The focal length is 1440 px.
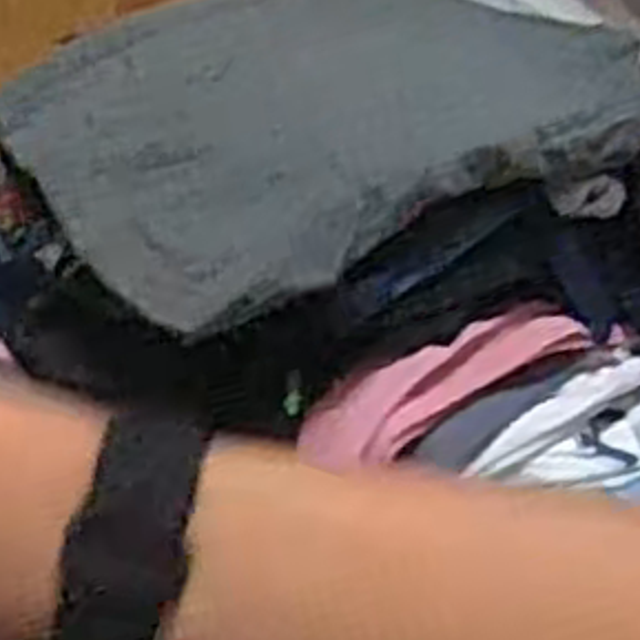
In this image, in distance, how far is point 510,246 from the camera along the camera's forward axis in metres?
0.742

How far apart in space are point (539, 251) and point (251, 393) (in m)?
0.179

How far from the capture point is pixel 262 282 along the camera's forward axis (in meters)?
0.649

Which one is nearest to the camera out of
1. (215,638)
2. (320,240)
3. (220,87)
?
(215,638)

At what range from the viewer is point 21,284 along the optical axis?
30.60 inches

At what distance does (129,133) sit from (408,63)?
0.152 m

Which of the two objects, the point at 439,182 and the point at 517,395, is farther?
the point at 517,395

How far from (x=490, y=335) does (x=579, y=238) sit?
86mm

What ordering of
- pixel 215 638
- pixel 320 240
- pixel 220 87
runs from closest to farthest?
pixel 215 638, pixel 320 240, pixel 220 87

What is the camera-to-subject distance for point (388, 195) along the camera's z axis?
0.673 metres

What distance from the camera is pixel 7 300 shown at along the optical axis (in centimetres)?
77.9

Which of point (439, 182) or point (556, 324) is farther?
point (556, 324)

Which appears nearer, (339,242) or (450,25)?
(339,242)

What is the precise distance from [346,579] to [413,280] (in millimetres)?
394

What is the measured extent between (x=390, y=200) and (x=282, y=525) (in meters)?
0.373

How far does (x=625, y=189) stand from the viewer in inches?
31.01

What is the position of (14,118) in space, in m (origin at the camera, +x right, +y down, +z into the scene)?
(-0.164, -0.108, 0.759)

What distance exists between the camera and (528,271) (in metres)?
0.759

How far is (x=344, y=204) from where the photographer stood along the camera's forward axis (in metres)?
0.665

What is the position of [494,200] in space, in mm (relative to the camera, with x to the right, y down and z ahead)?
(88, -60, 720)

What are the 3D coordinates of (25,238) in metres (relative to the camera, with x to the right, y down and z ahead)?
(-0.160, -0.045, 0.775)

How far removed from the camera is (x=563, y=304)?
78.5 centimetres
